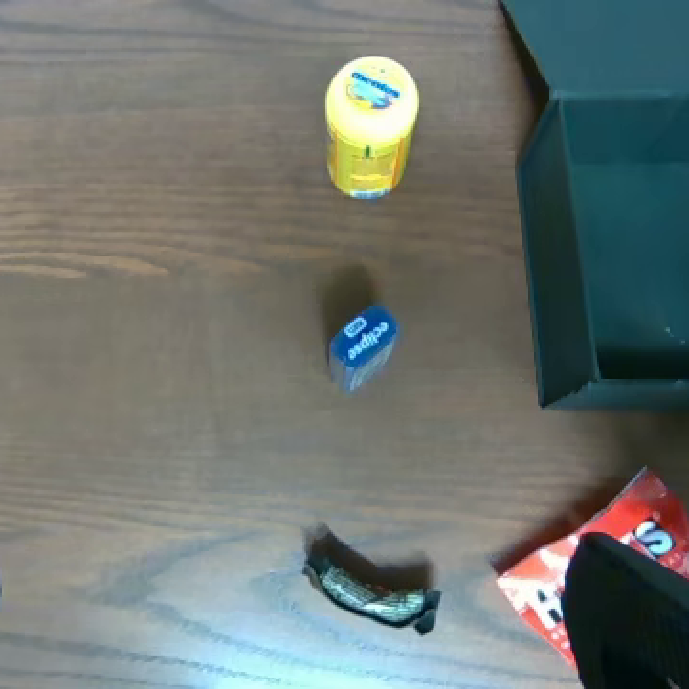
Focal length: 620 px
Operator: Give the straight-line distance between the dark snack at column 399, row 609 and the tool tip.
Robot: ~0.292 m
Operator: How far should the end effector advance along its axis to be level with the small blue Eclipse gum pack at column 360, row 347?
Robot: ~0.241 m
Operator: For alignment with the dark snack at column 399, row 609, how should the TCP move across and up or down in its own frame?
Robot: right by 0.072 m, down by 0.219 m
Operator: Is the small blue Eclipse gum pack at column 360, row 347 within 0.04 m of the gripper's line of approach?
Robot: nope
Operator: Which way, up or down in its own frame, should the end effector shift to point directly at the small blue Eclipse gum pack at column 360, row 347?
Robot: down
